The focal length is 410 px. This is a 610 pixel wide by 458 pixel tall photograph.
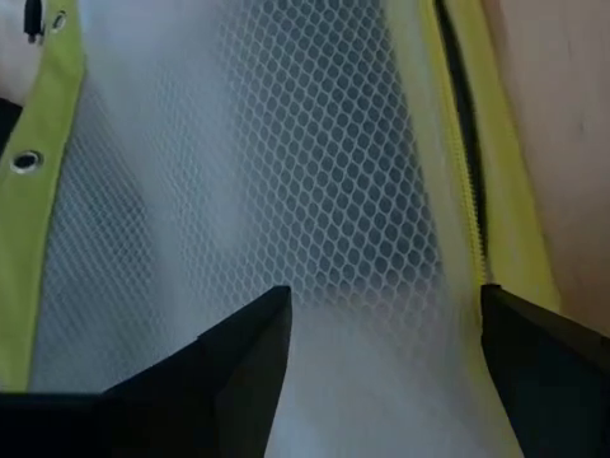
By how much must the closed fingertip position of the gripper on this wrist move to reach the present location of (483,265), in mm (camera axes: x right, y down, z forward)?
(35, -9, 12)

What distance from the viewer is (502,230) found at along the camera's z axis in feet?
0.39

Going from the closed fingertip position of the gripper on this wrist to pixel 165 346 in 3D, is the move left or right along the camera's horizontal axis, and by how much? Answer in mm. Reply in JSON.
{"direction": "left", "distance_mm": 76}

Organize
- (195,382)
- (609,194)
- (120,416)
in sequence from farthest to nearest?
(609,194) → (195,382) → (120,416)

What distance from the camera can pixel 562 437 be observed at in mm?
66

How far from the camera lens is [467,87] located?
12.4 cm

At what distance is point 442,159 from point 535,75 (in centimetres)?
3.8

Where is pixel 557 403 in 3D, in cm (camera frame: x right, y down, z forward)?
(4.3, 3.0, 6.7)

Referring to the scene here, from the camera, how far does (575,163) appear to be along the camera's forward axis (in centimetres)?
11.3

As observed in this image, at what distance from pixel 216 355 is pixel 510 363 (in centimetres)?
5.9

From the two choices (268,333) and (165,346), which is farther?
(165,346)

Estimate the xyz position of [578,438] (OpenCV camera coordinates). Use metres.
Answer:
(0.044, 0.034, 0.061)

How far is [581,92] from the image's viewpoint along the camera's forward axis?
0.368 ft

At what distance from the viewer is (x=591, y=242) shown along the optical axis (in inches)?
4.33

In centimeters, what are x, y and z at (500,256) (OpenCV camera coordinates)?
(5.9, 0.8, 11.9)

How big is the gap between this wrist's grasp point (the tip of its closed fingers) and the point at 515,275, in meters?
0.04

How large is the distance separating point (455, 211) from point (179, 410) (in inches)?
3.80

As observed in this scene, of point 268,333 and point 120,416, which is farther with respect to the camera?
point 268,333

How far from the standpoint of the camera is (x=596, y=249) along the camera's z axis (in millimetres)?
109

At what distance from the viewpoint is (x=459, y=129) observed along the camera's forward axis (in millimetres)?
123

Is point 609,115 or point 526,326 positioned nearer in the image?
point 526,326

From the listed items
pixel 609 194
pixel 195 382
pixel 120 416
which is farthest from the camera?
pixel 609 194

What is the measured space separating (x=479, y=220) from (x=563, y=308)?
1.37 inches

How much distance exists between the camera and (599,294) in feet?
0.36

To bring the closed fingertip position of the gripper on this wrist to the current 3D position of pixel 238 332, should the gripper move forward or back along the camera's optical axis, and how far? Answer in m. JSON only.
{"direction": "back", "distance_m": 0.029}

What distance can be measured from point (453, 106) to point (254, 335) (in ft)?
0.30

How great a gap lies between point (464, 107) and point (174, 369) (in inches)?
4.25
